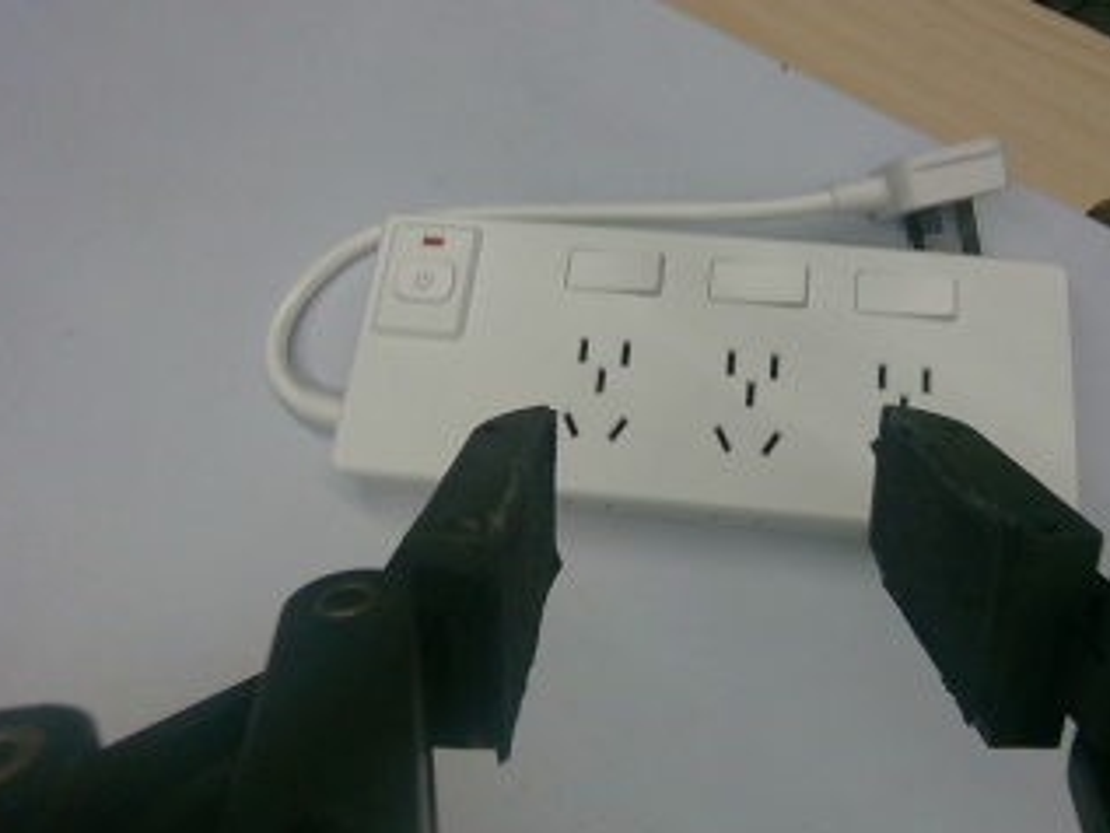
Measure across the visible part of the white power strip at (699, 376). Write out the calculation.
True span ≈ 20.9 cm
Edge pixels: (357, 347), (1073, 408)
Span in the image = √((1073 - 357)² + (408 - 347)²) = 719 px
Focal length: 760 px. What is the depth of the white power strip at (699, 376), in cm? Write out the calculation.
Depth = focal length × true span / span in the image = 760 × 20.9 / 719 = 22.1 cm
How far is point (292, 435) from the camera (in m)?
0.25
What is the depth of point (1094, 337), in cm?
24.4
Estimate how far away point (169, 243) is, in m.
0.27
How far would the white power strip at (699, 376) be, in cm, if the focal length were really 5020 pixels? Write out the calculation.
Depth = focal length × true span / span in the image = 5020 × 20.9 / 719 = 145.9 cm
